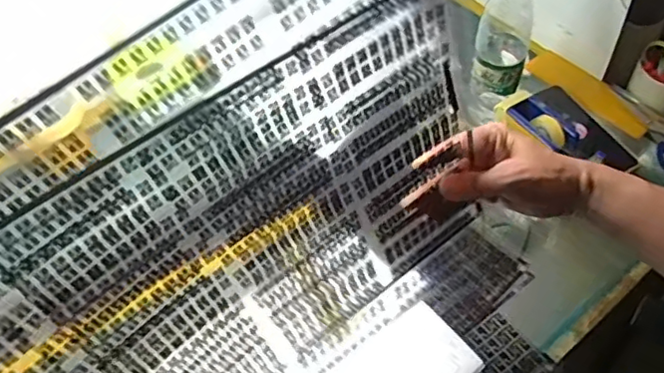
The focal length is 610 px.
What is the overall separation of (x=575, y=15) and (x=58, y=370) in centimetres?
74.9

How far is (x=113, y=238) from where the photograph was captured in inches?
12.42

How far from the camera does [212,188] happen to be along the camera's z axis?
0.338 m

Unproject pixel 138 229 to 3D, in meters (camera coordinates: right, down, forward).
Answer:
(-0.098, 0.022, 0.322)

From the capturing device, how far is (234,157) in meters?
0.334

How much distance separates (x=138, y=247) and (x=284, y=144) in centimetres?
9.5

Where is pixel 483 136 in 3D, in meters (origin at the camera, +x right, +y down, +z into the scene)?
(0.117, -0.039, 0.464)

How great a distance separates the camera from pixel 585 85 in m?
0.814

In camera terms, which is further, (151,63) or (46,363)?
(46,363)

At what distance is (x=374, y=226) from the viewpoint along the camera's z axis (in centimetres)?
44.1

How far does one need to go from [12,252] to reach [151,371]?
132 millimetres

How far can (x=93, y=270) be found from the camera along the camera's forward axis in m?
0.319

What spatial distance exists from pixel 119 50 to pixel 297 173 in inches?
5.36

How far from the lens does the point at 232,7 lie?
28.2 centimetres

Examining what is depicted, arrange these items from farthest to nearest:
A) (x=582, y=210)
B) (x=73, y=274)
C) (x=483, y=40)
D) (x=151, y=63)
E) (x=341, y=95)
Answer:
(x=483, y=40), (x=582, y=210), (x=341, y=95), (x=73, y=274), (x=151, y=63)

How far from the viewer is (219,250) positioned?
36.7 centimetres

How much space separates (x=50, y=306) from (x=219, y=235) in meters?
0.091

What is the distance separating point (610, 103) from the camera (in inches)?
31.36

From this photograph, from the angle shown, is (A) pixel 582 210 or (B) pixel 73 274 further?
(A) pixel 582 210

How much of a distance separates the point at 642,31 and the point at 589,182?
45.2cm

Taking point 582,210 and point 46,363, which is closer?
point 46,363

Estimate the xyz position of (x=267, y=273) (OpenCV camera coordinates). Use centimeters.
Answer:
(-4.1, 5.6, 40.4)

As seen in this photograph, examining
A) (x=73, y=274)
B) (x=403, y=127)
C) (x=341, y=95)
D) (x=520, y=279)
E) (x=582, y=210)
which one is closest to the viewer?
(x=73, y=274)
